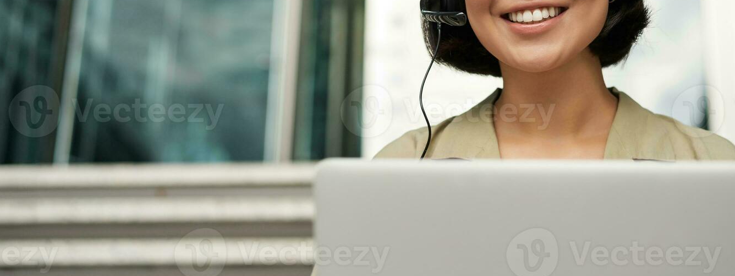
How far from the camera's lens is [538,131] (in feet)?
3.79

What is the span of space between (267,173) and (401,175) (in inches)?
97.2

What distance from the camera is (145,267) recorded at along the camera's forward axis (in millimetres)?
2552

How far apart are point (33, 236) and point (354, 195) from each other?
91.7 inches

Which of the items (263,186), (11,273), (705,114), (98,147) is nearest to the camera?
(11,273)

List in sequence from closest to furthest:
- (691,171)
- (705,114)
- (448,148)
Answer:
(691,171)
(448,148)
(705,114)

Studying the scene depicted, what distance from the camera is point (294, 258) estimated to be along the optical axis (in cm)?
245

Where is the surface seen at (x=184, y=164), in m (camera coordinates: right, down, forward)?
(-0.70, 0.10, 3.32)

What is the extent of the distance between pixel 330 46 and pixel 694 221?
12.7 ft

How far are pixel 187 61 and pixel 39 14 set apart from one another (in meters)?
0.80

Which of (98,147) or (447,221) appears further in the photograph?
(98,147)

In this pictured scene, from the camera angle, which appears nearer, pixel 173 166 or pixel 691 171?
pixel 691 171

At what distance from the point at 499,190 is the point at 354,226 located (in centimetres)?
14

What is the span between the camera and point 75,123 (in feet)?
15.9

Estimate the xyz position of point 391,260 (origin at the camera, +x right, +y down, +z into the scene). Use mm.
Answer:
(24, 110, 736)

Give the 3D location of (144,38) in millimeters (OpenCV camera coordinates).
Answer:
(-1288, -595, 5011)

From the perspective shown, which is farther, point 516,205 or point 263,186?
point 263,186

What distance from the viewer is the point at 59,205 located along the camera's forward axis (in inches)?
112

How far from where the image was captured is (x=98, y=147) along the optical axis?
15.9 ft

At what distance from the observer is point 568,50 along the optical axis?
1.04 metres

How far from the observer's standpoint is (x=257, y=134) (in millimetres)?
4573

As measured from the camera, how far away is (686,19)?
390 cm

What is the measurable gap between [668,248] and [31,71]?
454 cm
